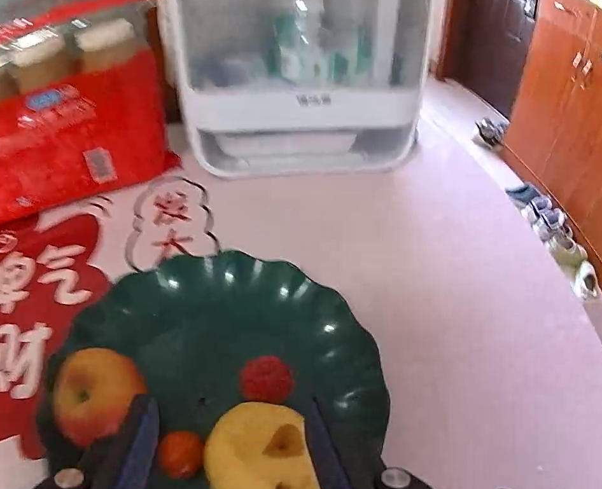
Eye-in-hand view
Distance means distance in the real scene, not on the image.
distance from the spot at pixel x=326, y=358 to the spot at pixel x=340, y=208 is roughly 7.2 inches
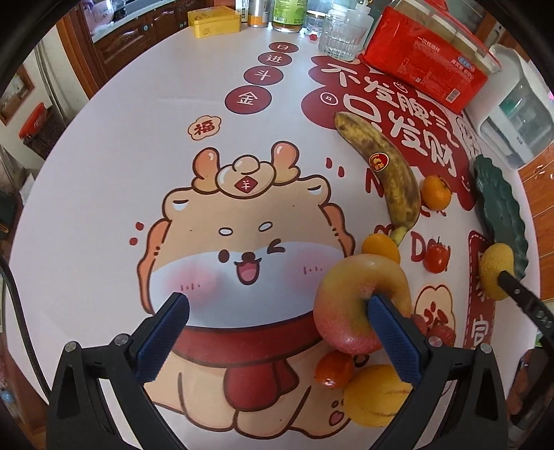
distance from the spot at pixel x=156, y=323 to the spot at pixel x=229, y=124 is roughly 7.8 inches
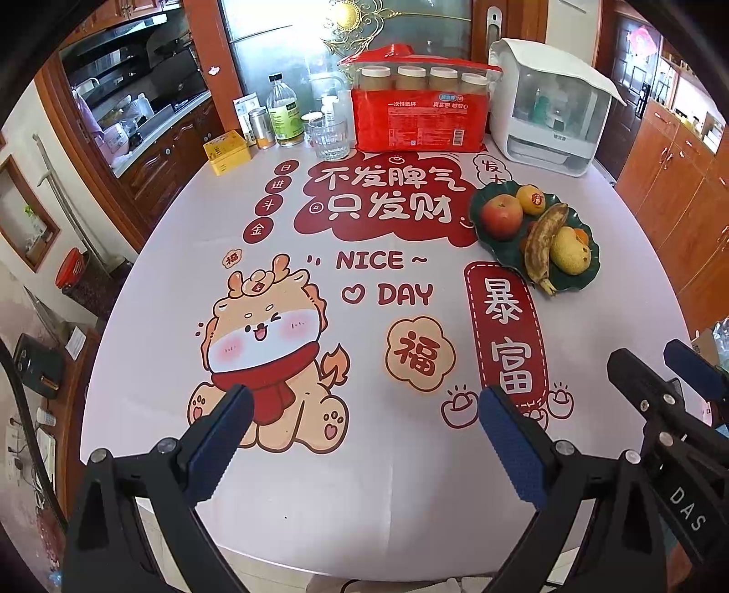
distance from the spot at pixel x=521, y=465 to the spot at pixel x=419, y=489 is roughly 8.3 inches
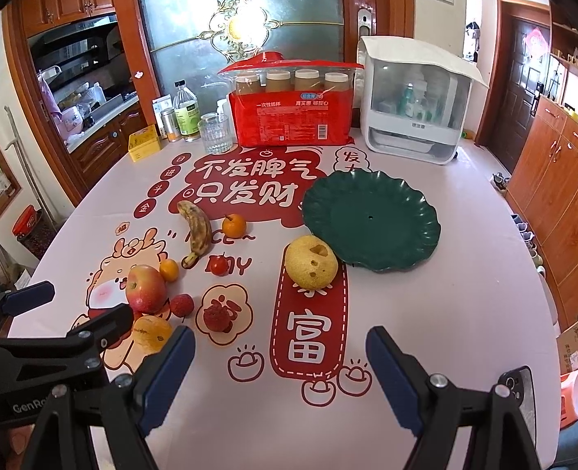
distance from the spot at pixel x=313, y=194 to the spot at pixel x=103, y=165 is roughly 62.0 inches
